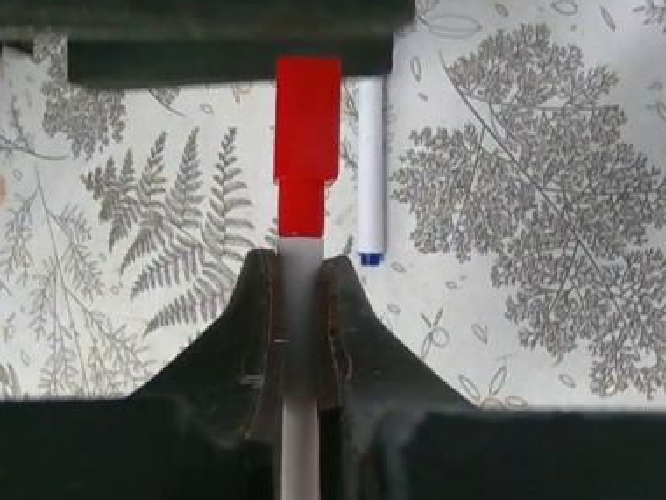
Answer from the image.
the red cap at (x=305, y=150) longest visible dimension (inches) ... 1.3
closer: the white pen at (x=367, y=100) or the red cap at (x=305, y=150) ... red cap
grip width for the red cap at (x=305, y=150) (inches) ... 0.5
